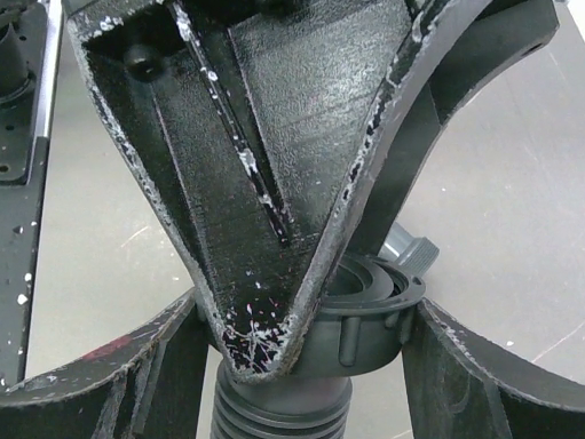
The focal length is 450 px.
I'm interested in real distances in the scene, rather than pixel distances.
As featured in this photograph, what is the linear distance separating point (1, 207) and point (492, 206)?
1.514 feet

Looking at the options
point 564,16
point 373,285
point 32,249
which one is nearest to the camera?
point 373,285

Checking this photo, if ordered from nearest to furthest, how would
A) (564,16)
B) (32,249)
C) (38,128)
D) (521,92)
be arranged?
(32,249) < (38,128) < (521,92) < (564,16)

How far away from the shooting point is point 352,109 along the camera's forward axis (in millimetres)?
83

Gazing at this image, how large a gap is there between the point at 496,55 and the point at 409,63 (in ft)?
0.30

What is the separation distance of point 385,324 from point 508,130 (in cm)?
49.8

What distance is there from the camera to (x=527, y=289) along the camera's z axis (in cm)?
43.9

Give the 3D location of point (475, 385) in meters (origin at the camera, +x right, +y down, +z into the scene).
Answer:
(0.034, 0.031, 0.080)

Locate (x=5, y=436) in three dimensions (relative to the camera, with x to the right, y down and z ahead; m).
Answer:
(-0.030, 0.023, 0.047)

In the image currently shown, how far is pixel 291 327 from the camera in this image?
94 mm

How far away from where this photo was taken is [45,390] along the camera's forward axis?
7.1cm

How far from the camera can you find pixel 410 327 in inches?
5.07

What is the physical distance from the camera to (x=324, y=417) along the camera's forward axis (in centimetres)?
13.4

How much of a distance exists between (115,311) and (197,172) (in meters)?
0.29

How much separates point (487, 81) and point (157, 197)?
11.6 centimetres

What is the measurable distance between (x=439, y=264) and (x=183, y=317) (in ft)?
1.17

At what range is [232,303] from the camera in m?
0.10

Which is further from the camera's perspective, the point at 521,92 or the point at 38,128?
the point at 521,92

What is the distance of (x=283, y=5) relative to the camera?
83 millimetres

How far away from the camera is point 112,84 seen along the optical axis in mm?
91

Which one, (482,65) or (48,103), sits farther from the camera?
(48,103)

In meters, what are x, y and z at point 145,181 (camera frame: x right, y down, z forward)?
(-0.030, -0.008, 0.093)
